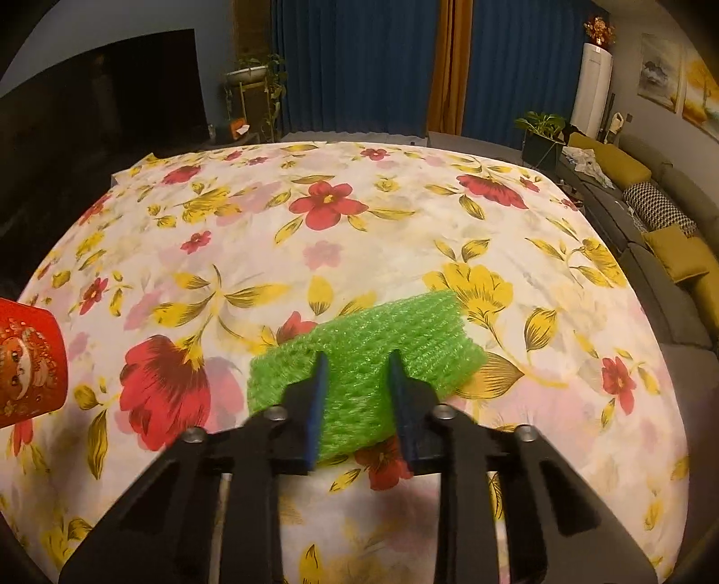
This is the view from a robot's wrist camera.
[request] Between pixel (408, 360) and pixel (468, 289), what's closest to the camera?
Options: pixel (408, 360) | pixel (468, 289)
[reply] pixel (408, 360)
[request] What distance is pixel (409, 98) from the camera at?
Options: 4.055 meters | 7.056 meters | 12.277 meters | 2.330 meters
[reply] 2.330 meters
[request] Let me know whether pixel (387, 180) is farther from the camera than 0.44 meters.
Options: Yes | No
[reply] No
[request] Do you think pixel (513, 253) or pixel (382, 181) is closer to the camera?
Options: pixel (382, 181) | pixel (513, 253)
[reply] pixel (513, 253)
